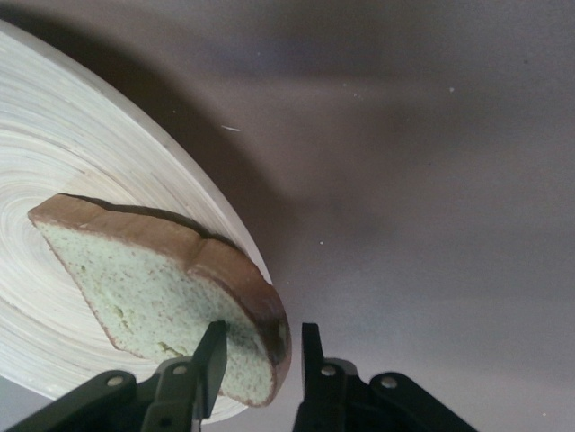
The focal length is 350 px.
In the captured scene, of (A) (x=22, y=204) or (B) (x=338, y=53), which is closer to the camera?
(B) (x=338, y=53)

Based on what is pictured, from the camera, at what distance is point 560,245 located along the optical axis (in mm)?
166

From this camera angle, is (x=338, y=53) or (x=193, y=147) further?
(x=193, y=147)

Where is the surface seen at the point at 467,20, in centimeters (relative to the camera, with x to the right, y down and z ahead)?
(6.5, -7.2, 12.6)

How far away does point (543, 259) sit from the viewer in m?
0.172

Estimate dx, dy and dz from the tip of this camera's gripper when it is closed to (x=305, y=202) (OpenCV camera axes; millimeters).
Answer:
(19, -68, 19)

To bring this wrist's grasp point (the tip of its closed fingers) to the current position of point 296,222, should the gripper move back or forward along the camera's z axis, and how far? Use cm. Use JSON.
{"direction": "forward", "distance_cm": 2.7}

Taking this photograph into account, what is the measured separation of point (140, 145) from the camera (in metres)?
0.148

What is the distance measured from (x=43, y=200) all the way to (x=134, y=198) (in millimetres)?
83

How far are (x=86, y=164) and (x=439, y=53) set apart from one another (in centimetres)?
17.3

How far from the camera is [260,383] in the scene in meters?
0.174

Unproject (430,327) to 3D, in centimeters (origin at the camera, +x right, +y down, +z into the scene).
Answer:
(8.7, 6.7, 21.2)

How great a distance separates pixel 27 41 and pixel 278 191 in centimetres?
11.8

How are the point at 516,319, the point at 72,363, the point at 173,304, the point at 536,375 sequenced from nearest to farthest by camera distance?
the point at 173,304
the point at 516,319
the point at 536,375
the point at 72,363

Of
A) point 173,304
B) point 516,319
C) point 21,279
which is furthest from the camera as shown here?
point 21,279

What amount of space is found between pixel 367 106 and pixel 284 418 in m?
0.280

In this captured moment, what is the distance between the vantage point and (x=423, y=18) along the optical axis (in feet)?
0.422

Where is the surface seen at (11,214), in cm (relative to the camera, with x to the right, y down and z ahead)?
(-18.8, -0.2, 23.2)

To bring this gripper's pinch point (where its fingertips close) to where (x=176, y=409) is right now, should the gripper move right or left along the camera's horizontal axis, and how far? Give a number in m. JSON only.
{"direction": "left", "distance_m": 0.019}

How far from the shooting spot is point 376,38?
0.135m

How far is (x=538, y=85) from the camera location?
5.22 inches

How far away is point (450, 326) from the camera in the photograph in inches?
8.21

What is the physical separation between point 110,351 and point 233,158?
21.7 cm

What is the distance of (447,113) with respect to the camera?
14.5cm

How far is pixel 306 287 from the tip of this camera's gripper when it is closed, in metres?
0.058

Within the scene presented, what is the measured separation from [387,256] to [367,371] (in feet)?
0.347

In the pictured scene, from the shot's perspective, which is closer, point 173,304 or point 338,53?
point 338,53
